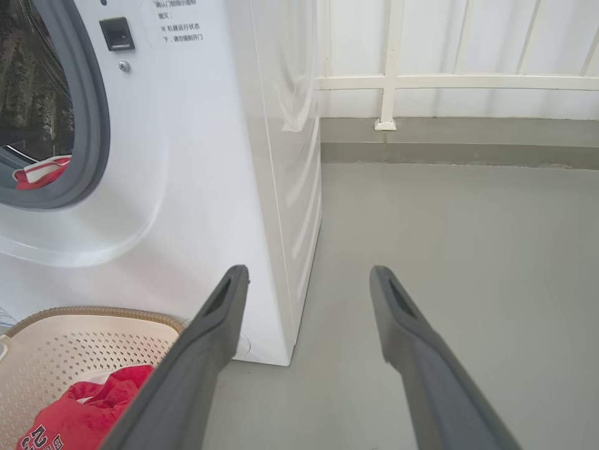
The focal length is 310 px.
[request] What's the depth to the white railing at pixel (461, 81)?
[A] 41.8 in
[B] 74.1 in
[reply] A
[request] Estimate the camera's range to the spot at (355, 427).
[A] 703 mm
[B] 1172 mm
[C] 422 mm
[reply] C
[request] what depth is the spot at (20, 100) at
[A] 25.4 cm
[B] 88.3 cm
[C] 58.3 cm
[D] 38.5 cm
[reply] C
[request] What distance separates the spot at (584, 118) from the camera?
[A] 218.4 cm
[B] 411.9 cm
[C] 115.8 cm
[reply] C
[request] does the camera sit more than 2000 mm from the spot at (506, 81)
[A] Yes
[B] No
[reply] B
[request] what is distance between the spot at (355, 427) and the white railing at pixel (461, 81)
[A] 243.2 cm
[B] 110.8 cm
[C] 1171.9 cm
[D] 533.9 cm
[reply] B
